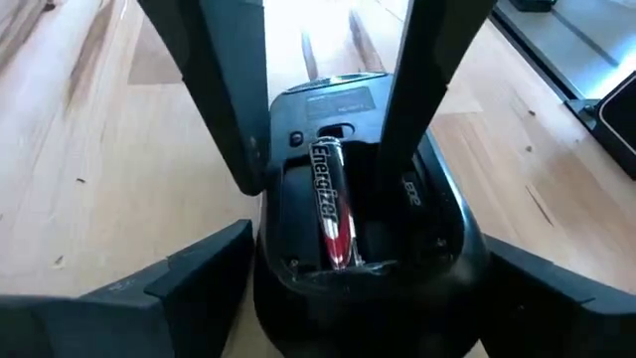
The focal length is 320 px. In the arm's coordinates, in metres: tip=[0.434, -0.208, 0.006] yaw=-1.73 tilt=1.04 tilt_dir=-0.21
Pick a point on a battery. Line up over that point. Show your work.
Battery: at (331, 203)
Where the gripper would land: (350, 238)
Error right in the image ≈ -0.009 m
Error up in the image ≈ -0.007 m, after correcting for the viewing angle (in raw pixels, the point is above the landing spot)
Image right, in the arm's axes = (cos(yaw), sin(yaw)) = (cos(-1.73), sin(-1.73)) = (-0.159, -0.987)
Image up, in the arm's axes = (-sin(yaw), cos(yaw)) = (0.987, -0.159)
Move = error right × image right + error up × image up = -0.009 × (-0.159, -0.987) + (-0.007) × (0.987, -0.159) = (-0.005, 0.010) m
Target = tip + move = (0.434, -0.208) + (-0.005, 0.010) = (0.429, -0.198) m
Distance to move = √((-0.005)² + 0.010²) = 0.011 m
Lined up to begin with (within 0.02 m)? 0.011 < 0.02, so yes
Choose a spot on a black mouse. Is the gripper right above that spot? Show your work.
Black mouse: at (359, 248)
Where the gripper would land: (350, 238)
Error right in the image ≈ -0.002 m
Error up in the image ≈ -0.017 m
Image right, in the arm's axes = (cos(yaw), sin(yaw)) = (cos(-1.73), sin(-1.73)) = (-0.159, -0.987)
Image up, in the arm's axes = (-sin(yaw), cos(yaw)) = (0.987, -0.159)
Move = error right × image right + error up × image up = -0.002 × (-0.159, -0.987) + (-0.017) × (0.987, -0.159) = (-0.016, 0.005) m
Target = tip + move = (0.434, -0.208) + (-0.016, 0.005) = (0.418, -0.203) m
Distance to move = √((-0.016)² + 0.005²) = 0.017 m
Lined up (within 0.02 m)? 0.017 < 0.02, so yes
